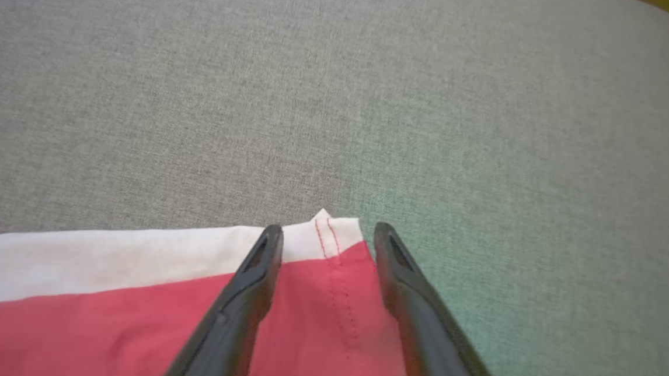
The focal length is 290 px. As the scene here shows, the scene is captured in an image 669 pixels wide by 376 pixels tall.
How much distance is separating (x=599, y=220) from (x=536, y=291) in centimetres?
5.2

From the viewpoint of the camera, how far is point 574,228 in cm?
14.4

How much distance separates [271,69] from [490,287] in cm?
16.2

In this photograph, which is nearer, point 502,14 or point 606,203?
point 606,203

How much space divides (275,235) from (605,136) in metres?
0.188

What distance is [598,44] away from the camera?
18.8 cm

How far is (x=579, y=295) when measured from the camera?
13.5 cm

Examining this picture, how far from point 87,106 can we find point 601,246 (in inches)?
11.22

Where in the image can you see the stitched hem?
(330, 248)

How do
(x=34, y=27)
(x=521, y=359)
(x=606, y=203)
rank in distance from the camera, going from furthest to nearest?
(x=34, y=27)
(x=606, y=203)
(x=521, y=359)

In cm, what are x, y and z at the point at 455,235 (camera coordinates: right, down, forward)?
(5.8, 2.3, 14.0)

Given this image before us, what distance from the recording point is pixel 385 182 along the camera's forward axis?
147 millimetres

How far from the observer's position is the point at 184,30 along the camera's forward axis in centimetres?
17.9

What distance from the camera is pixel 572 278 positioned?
13.7cm

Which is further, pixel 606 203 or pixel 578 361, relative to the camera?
pixel 606 203

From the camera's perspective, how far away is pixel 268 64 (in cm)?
17.0

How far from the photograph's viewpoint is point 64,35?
17.8 centimetres

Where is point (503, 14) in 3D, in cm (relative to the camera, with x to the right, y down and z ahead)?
(10.8, -11.1, 19.2)
